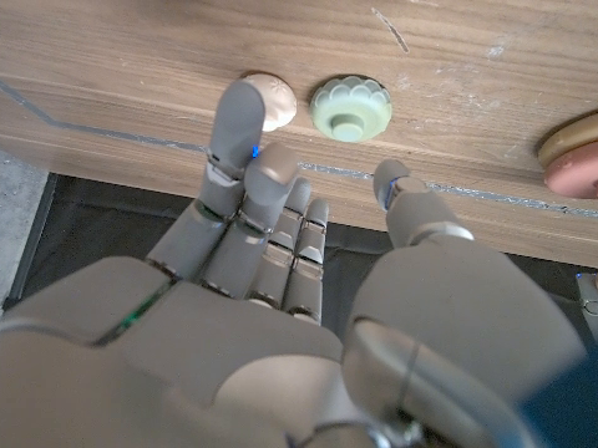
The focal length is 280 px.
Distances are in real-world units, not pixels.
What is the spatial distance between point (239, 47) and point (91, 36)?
0.376 feet

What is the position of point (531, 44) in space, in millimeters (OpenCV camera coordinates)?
(129, -92, 165)

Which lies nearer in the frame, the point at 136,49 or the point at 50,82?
the point at 136,49

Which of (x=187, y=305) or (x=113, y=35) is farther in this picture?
(x=113, y=35)

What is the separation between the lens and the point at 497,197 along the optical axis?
363 mm

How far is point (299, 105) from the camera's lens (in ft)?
0.80

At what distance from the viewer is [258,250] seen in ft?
0.34

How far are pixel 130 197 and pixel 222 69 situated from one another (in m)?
0.48

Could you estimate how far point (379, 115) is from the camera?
215 mm

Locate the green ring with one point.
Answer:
(353, 108)

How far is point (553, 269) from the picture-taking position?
63.0 centimetres

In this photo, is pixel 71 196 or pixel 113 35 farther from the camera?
pixel 71 196

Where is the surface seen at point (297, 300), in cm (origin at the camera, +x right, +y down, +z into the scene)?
(-0.1, 3.0, 11.7)

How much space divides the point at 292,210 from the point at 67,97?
30.1cm

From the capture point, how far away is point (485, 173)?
310mm

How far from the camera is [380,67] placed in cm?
19.5

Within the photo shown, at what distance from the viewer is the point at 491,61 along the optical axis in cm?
17.9

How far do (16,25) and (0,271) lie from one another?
0.55 m
